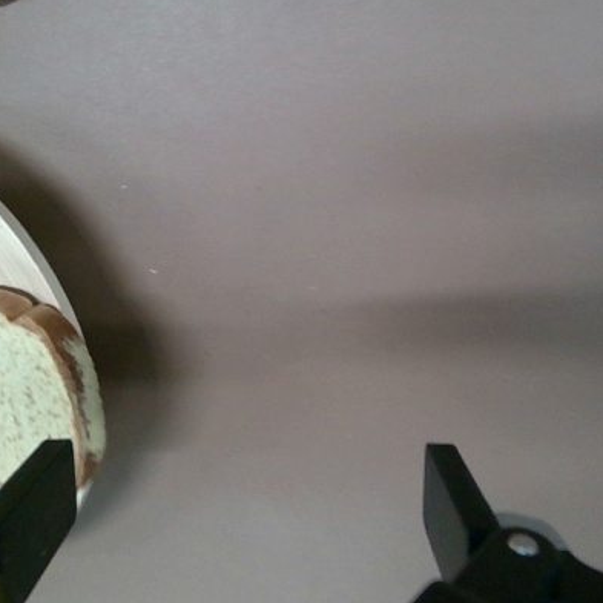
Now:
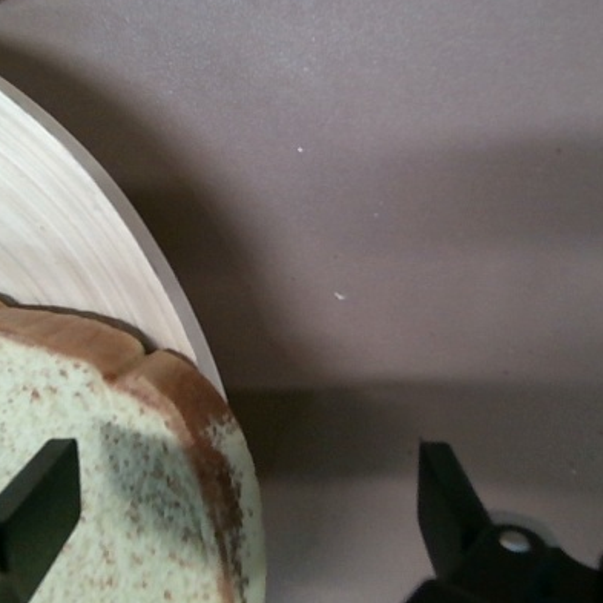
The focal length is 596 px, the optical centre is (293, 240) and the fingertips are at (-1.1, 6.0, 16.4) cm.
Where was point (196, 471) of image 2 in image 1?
[56, 363]
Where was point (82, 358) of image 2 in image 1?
out of view
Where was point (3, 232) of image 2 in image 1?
out of view
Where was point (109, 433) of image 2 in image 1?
[12, 349]
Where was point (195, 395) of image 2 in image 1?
[57, 325]
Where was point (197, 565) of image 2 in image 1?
[62, 415]
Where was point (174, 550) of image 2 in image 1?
[49, 409]
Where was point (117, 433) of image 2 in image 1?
[16, 349]
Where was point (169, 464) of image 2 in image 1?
[43, 361]
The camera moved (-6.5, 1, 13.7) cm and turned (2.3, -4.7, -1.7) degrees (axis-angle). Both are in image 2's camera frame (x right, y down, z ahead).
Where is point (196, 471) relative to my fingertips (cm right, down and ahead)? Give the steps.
In image 1: (56, 363)
Lens distortion: small
Without the rotation = (56, 363) rotated by (-2.3, 4.7, 1.7) degrees = (105, 378)
Parallax in y = 378 - 471 = -93 px
Pixels from centre = 378 - 240 = 138 px
Depth = (focal length * move down - pixels from centre * move ahead) / parallax = (596 * 1 - 138 * 13.7) / (-93) = (596 - 1890.6) / (-93) = -1294.6 / (-93) = 13.9 cm
Right of the camera = (x - centre x) * depth / focal length = (196 - 293) * 13.9 / 596 = -2.3 cm
Down from the camera = (y - centre y) * depth / focal length = (471 - 240) * 13.9 / 596 = 5.4 cm
Offset = (right, down, depth) - fingertips = (-2.3, 5.4, 13.9) - (-1.1, 6.0, 16.4) = (-1.2, -0.6, -2.5) cm
Between the fingers? yes
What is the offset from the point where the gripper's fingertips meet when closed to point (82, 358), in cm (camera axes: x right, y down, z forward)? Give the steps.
In image 1: out of view, so can't triangulate
Depth by eye ~ 15.5 cm
Right of the camera = (x - centre x) * depth / focal length = (82 - 293) * 15.5 / 596 = -5.5 cm
Down from the camera = (y - centre y) * depth / focal length = (358 - 240) * 15.5 / 596 = 3.1 cm
Offset = (right, down, depth) - fingertips = (-5.5, 3.1, 15.5) - (-1.1, 6.0, 16.4) = (-4.4, -2.9, -0.9) cm
Between the fingers? no
